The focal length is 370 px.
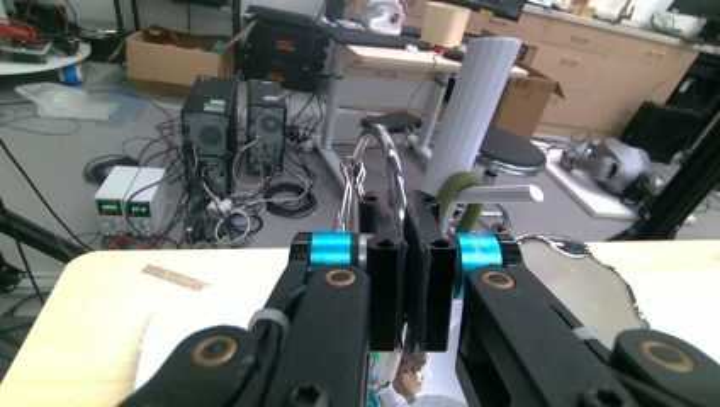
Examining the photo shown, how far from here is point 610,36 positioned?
8.354 feet

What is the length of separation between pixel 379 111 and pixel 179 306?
2.285m

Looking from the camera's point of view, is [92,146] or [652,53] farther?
[652,53]

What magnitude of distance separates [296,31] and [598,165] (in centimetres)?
206.0

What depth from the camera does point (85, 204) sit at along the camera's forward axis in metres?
1.353

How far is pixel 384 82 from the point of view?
1.911m

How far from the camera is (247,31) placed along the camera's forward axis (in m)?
2.311

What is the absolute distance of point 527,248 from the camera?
11.85 inches

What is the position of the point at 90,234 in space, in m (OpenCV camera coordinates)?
(-0.910, 0.107, 1.236)

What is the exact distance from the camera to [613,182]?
2.100m

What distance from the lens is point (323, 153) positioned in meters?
1.836

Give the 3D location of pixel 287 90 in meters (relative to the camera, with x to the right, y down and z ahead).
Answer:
(-0.515, -0.802, 2.620)

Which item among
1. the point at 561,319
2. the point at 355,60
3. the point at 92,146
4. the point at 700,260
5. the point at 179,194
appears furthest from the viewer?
the point at 92,146

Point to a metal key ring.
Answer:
(374, 182)

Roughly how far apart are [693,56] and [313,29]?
9.312ft

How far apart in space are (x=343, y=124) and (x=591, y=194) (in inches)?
59.70

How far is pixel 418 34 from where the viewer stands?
165.2 cm

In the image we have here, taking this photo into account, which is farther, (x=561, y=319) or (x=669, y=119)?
(x=669, y=119)
